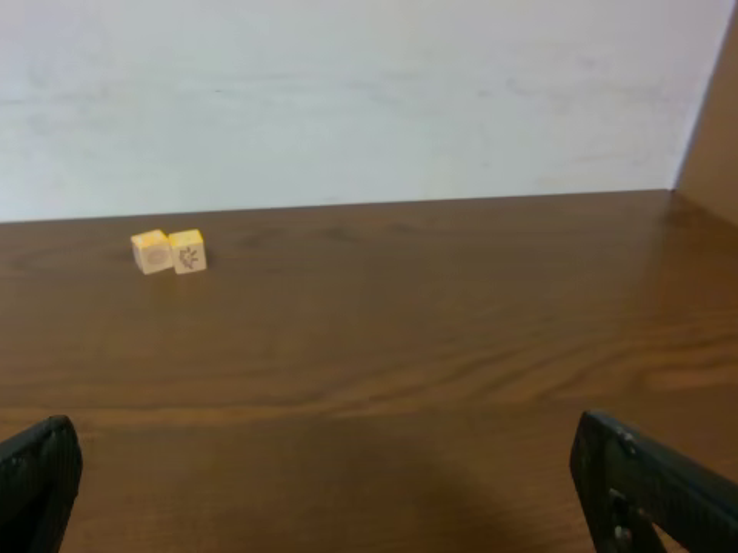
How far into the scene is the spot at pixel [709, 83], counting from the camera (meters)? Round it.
The depth is 0.60 meters.
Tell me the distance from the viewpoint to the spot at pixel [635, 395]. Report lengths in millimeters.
About 342 millimeters.
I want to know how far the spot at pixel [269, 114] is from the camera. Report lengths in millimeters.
Its depth is about 528 millimeters.
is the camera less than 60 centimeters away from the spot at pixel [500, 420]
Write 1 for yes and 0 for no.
1
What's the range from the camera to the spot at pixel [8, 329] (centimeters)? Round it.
Roughly 37 centimeters from the viewpoint.
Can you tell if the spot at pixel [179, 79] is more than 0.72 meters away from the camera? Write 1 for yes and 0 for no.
0
